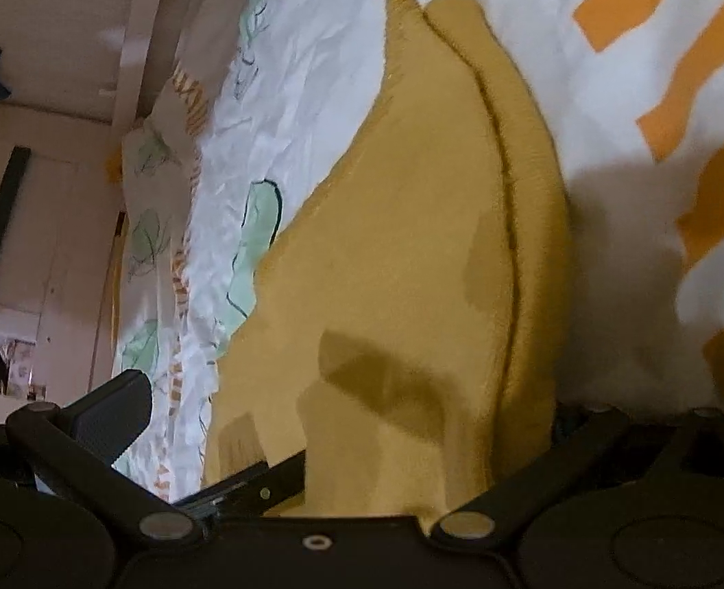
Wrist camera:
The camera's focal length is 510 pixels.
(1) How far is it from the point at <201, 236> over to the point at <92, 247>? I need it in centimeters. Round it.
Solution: about 71cm
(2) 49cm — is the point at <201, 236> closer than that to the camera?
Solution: no
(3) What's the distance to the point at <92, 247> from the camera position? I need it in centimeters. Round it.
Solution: about 126cm
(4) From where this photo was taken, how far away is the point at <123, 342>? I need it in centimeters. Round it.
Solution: about 99cm
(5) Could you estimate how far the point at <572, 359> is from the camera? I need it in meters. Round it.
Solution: about 0.11m
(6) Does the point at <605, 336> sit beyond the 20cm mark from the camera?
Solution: no
